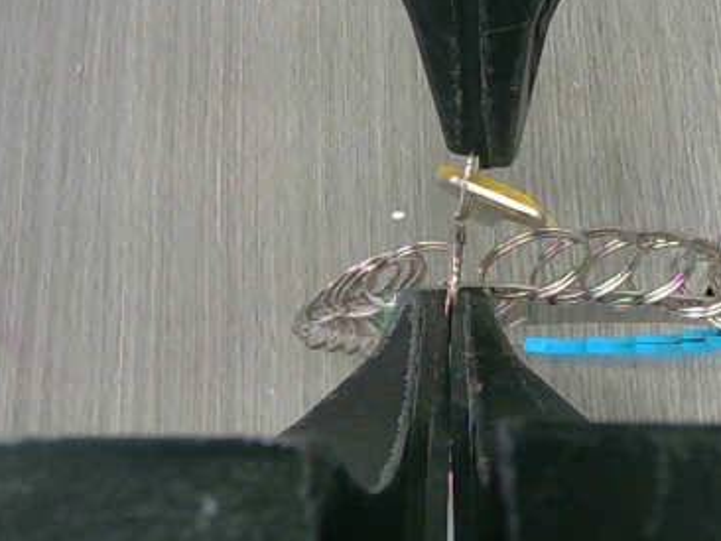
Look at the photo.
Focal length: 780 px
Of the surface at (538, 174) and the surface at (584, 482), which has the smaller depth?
the surface at (584, 482)
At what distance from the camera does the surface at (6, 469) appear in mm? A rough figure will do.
37 mm
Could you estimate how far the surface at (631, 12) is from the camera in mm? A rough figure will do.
314 mm
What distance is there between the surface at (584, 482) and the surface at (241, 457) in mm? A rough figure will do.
15 mm
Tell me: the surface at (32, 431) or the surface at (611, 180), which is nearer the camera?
the surface at (611, 180)
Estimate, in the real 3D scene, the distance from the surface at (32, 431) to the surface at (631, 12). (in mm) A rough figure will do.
340 mm
